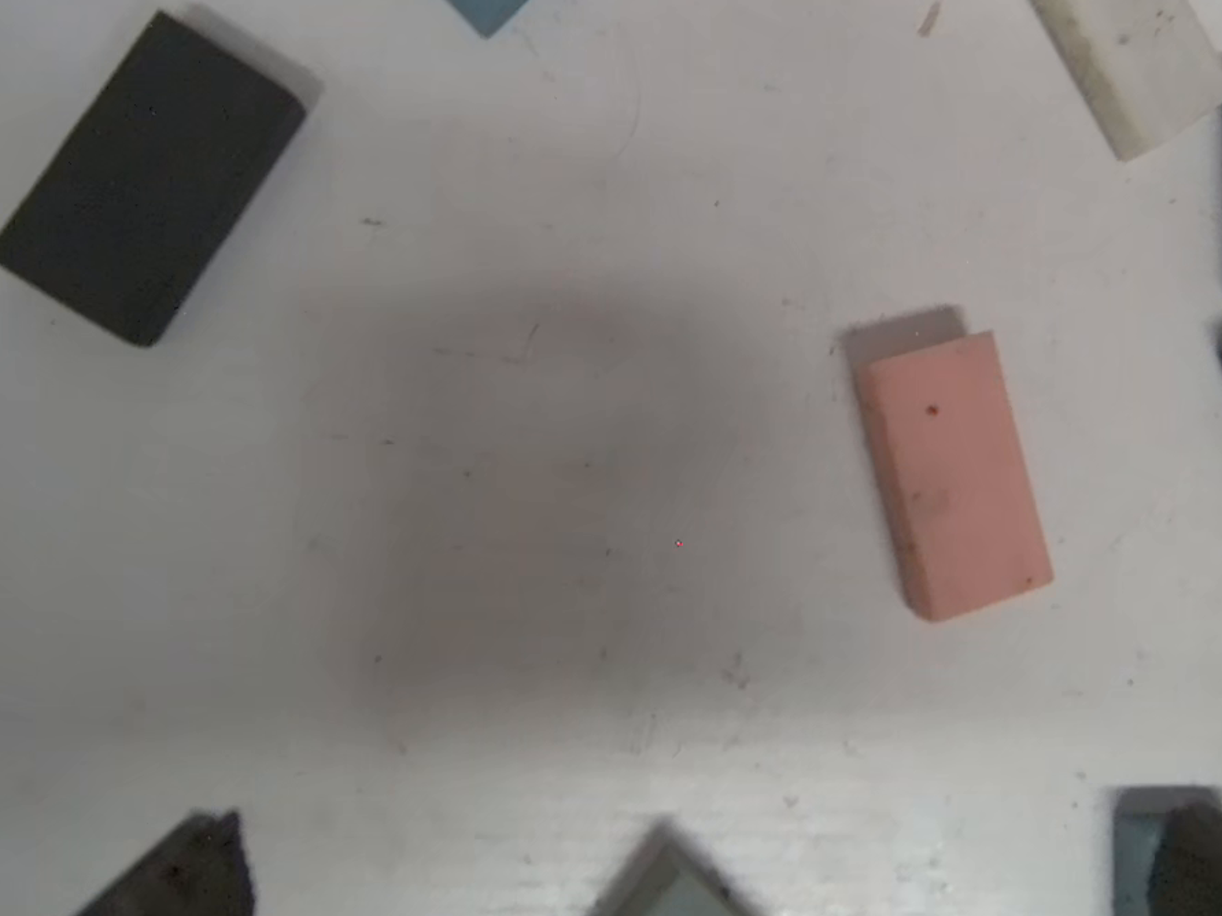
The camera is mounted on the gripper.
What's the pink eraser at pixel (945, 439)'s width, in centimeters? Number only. 2.6
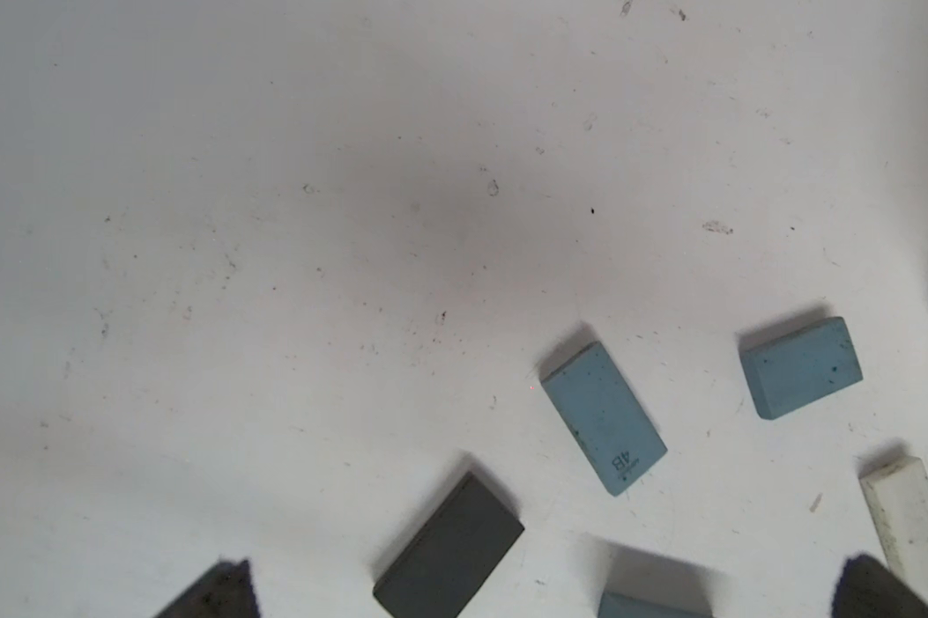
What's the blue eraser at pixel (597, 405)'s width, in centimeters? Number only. 2.5
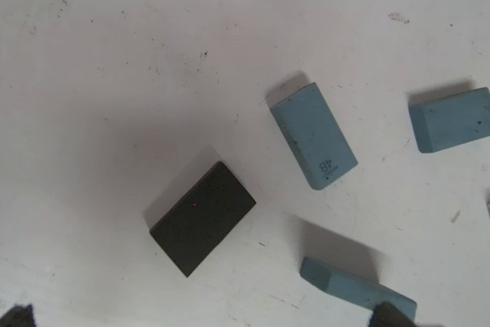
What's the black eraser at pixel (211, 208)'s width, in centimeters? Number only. 2.6
